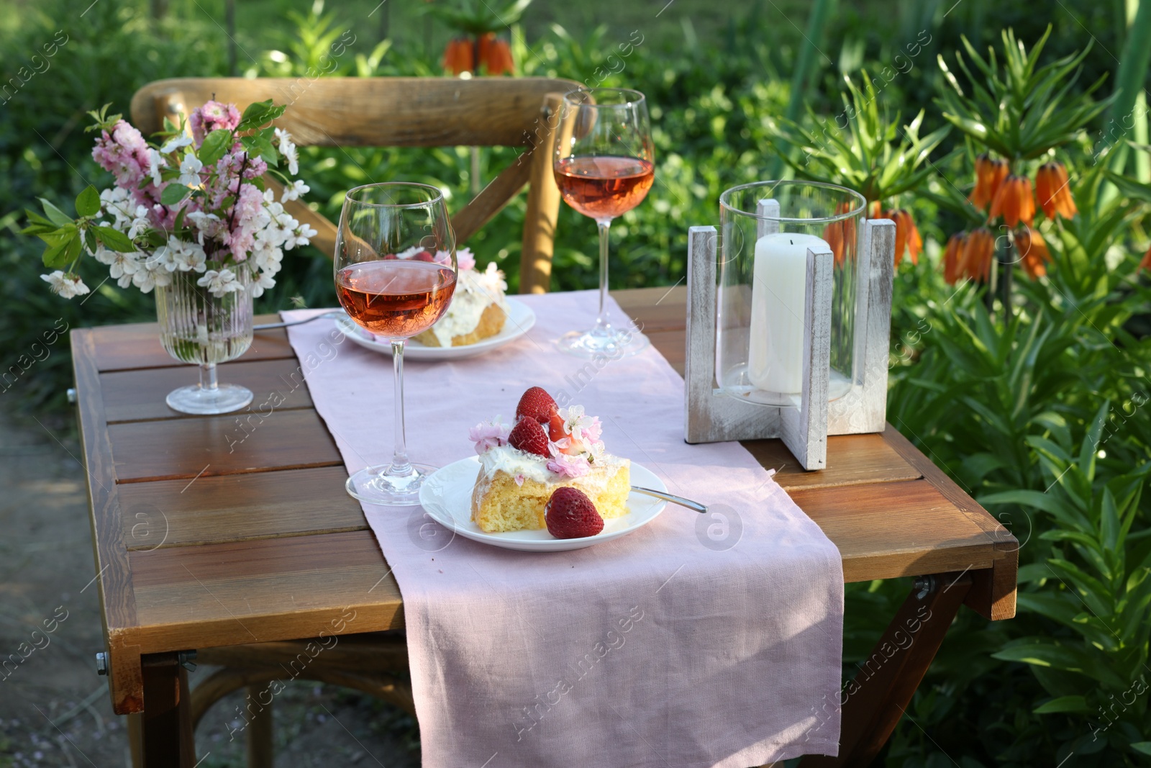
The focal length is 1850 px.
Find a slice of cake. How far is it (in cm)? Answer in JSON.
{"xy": [544, 466], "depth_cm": 118.4}
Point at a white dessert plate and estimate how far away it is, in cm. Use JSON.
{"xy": [457, 512], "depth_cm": 120.1}
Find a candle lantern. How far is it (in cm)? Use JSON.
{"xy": [788, 319], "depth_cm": 128.4}
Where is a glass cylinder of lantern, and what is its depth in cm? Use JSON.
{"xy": [780, 287], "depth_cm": 128.1}
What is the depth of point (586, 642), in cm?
115.7
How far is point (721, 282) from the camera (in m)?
1.305
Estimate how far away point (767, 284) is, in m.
1.285
